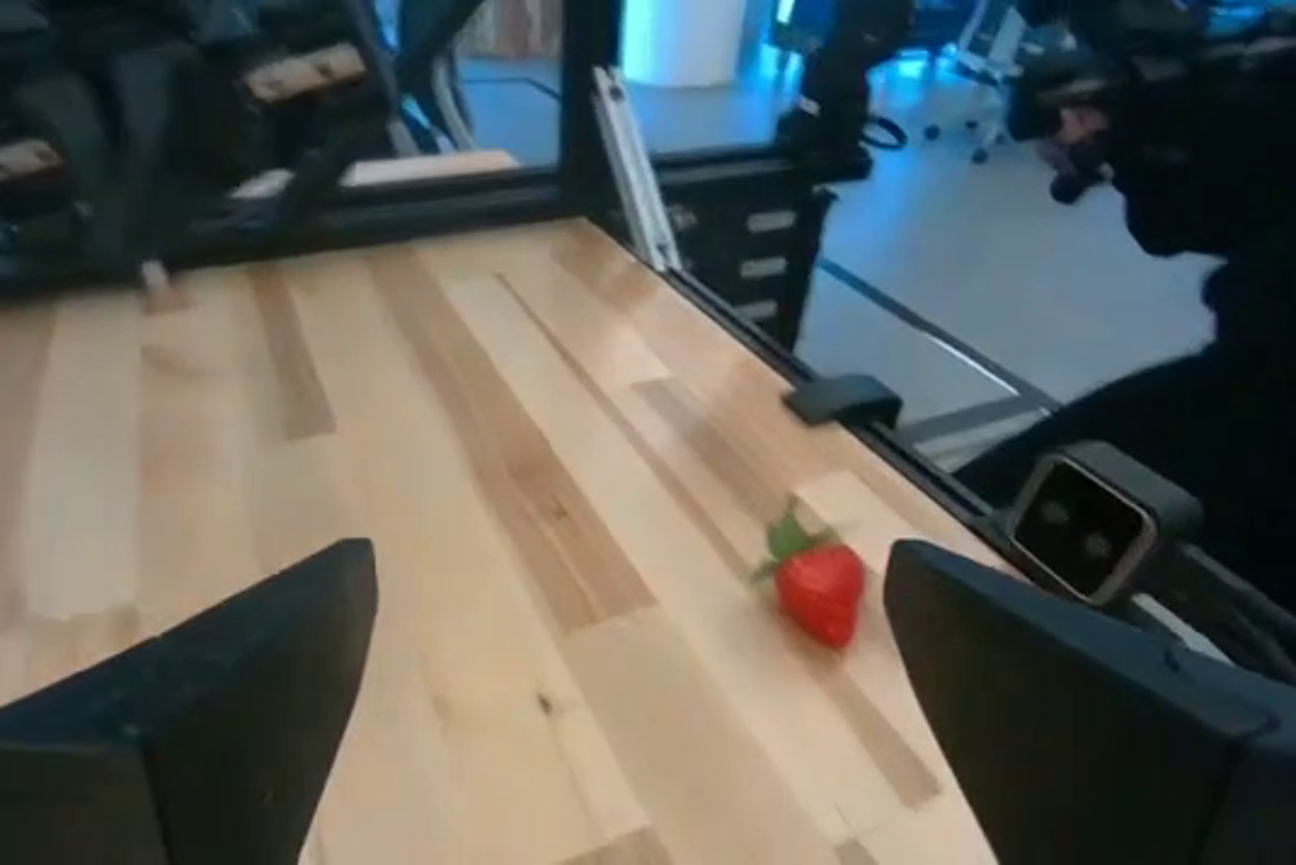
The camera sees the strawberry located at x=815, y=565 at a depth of 27 cm.
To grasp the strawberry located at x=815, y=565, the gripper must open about 4 cm.
